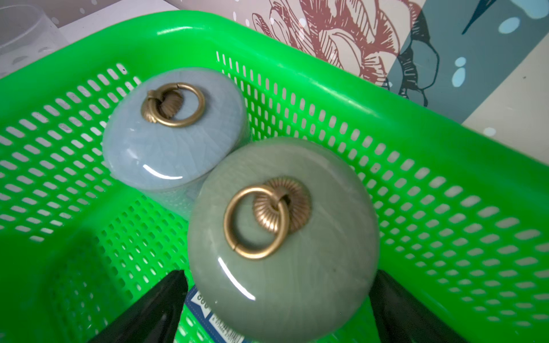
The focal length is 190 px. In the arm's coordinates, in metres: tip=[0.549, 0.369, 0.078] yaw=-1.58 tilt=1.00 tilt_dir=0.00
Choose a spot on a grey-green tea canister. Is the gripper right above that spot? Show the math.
Grey-green tea canister: at (284, 230)
Where the gripper would land: (275, 279)
Offset right in the picture ≈ 0.003 m
Offset up in the picture ≈ 0.011 m
Picture right, in the arm's axes = (cos(yaw), sin(yaw)) = (cos(-1.58), sin(-1.58)) = (-0.009, -1.000)
Picture up, in the arm's axes = (-sin(yaw), cos(yaw)) = (1.000, -0.009)
Move = offset right × picture right + offset up × picture up = 0.003 × (-0.009, -1.000) + 0.011 × (1.000, -0.009) = (0.011, -0.003) m
Goal = tip + move = (0.549, 0.369) + (0.011, -0.003) = (0.560, 0.366) m
Distance to move = √(0.011² + (-0.003)²) = 0.011 m
Lined up (within 0.02 m)? 0.011 < 0.02, so yes
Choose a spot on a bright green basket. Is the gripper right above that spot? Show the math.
Bright green basket: at (92, 243)
Where the gripper would land: (275, 279)
Offset right in the picture ≈ -0.154 m
Offset up in the picture ≈ 0.027 m
Picture right, in the arm's axes = (cos(yaw), sin(yaw)) = (cos(-1.58), sin(-1.58)) = (-0.009, -1.000)
Picture up, in the arm's axes = (-sin(yaw), cos(yaw)) = (1.000, -0.009)
Move = offset right × picture right + offset up × picture up = -0.154 × (-0.009, -1.000) + 0.027 × (1.000, -0.009) = (0.028, 0.154) m
Goal = tip + move = (0.549, 0.369) + (0.028, 0.154) = (0.577, 0.523) m
Distance to move = √(0.028² + 0.154²) = 0.157 m
Lined up (within 0.02 m)? 0.157 ≥ 0.02, so no
